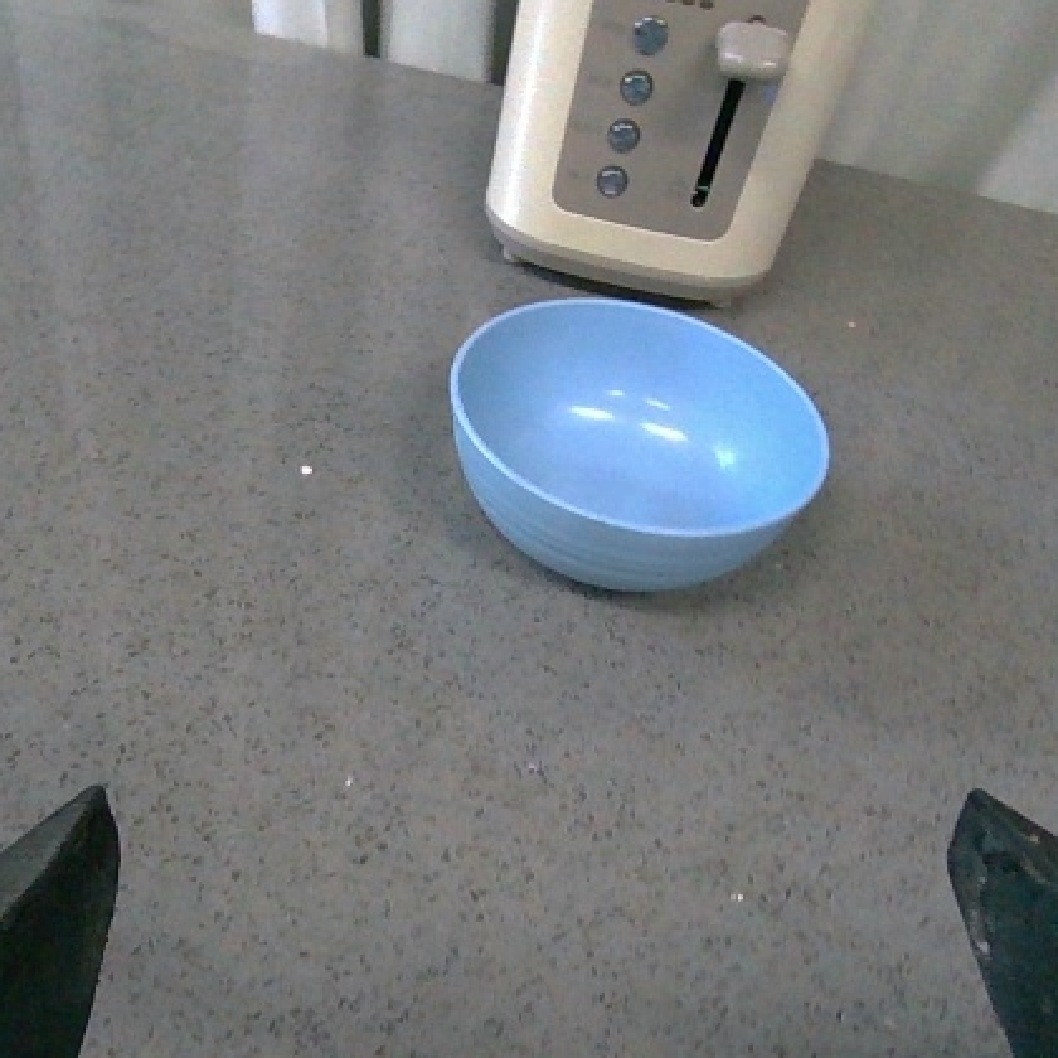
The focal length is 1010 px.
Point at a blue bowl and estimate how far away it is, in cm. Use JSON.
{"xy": [638, 447], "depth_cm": 39.6}
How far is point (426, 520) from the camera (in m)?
0.374
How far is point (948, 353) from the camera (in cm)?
49.6
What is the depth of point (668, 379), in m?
0.400
